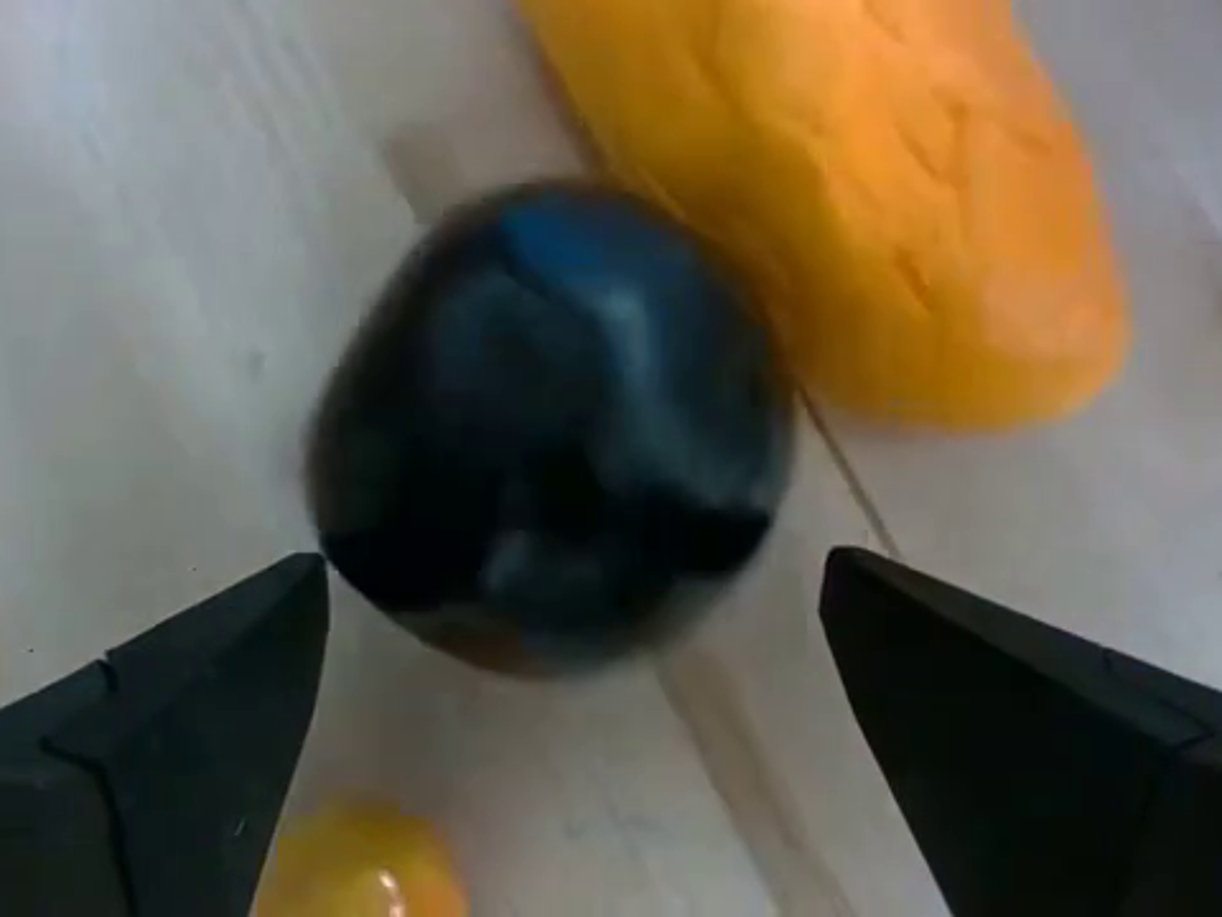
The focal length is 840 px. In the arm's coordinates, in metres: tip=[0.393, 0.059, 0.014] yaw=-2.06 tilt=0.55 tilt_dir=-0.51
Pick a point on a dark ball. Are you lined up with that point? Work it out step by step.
Dark ball: pixel (548, 459)
Going straight down, the gripper lands at: (600, 597)
Offset right in the picture ~ -0.008 m
Offset up in the picture ~ 0.014 m
Picture right, in the arm's axes = (cos(yaw), sin(yaw)) = (cos(-2.06), sin(-2.06)) = (-0.470, -0.883)
Picture up, in the arm's axes = (-sin(yaw), cos(yaw)) = (0.883, -0.470)
Move = offset right * picture right + offset up * picture up = -0.008 * (-0.470, -0.883) + 0.014 * (0.883, -0.470) = (0.016, 0.000) m
Goal = tip + move = (0.393, 0.059) + (0.016, 0.000) = (0.409, 0.059) m
Distance to move = sqrt(0.016**2 + 0.000**2) = 0.016 m
Lined up (within 0.02 m)? 0.016 < 0.02, so yes
